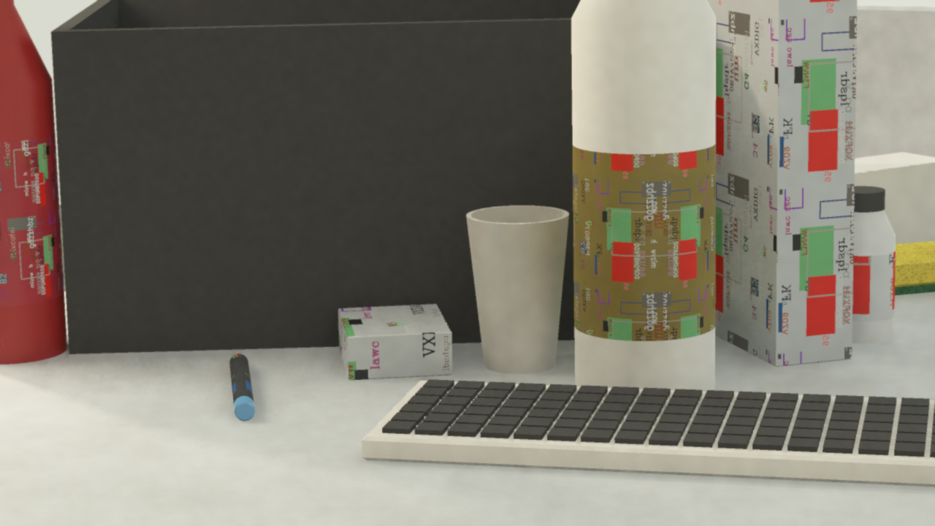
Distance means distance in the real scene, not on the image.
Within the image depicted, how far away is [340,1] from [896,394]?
609mm

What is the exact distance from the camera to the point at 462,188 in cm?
151.4

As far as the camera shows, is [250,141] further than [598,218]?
Yes

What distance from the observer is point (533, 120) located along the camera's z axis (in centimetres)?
150.6

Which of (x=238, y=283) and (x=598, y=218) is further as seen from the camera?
(x=238, y=283)

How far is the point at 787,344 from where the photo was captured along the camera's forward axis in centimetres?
145.3

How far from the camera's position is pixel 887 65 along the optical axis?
3159mm

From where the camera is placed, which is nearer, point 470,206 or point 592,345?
point 592,345

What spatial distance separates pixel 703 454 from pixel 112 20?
0.71 m

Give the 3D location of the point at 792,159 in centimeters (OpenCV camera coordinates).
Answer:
(20.7, -6.6, 142.9)

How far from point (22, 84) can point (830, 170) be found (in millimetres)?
531

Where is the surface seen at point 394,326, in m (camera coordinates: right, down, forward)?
(-0.048, 0.042, 1.460)

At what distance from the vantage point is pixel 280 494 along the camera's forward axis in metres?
1.20

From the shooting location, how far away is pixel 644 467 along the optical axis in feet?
4.02

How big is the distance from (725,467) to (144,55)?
1.681 ft

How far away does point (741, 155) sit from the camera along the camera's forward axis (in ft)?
4.84

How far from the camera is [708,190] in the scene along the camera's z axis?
4.471 ft

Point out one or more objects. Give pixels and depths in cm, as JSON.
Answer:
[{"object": "marker", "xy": [242, 387], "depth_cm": 138.0}, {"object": "box", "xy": [394, 342], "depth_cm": 143.9}]
